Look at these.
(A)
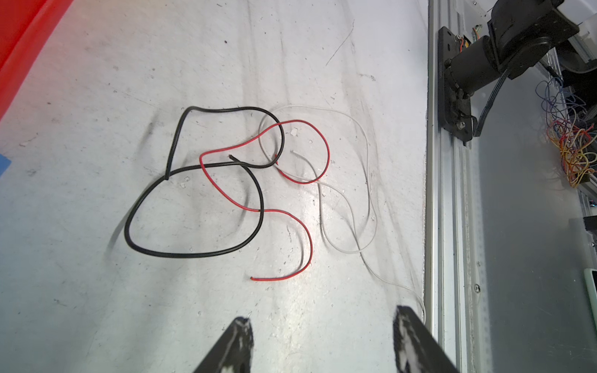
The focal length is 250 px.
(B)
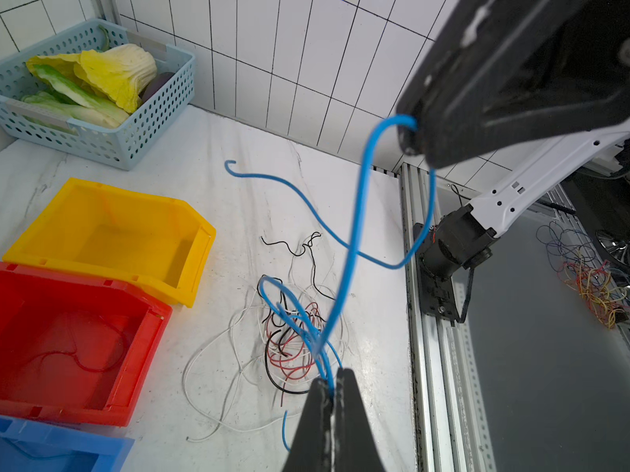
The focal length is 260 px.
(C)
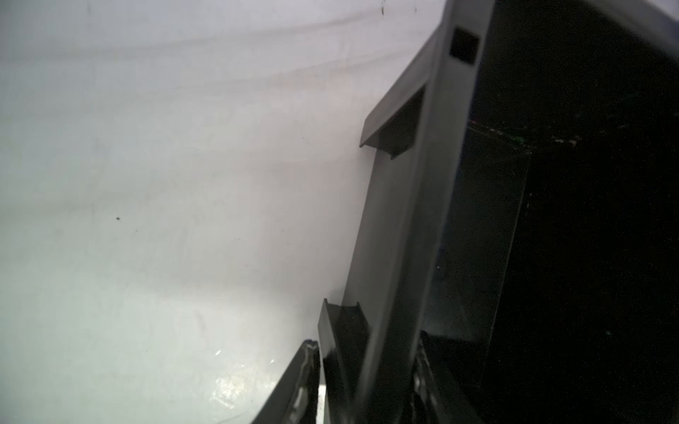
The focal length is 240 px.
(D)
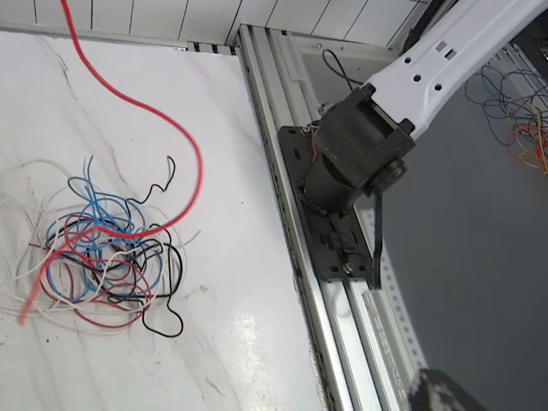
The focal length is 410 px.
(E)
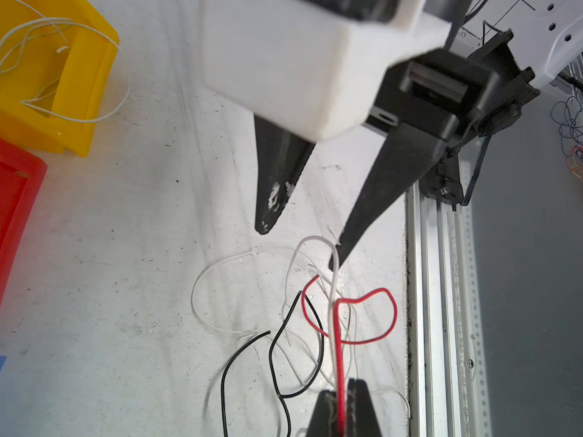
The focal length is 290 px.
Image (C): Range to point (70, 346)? 10.2 centimetres.
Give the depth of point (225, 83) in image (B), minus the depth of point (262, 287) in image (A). 43.0 centimetres.
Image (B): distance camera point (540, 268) 62.3 centimetres.
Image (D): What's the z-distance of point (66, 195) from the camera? 39.1 centimetres.
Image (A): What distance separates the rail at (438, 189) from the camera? 32.3 centimetres.
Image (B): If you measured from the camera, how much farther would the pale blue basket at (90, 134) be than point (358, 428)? 33.3 centimetres.
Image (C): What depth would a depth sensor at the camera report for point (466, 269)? 14.4 centimetres.
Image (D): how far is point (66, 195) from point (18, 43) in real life 21.5 centimetres.
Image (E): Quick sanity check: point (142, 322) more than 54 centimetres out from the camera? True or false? False.
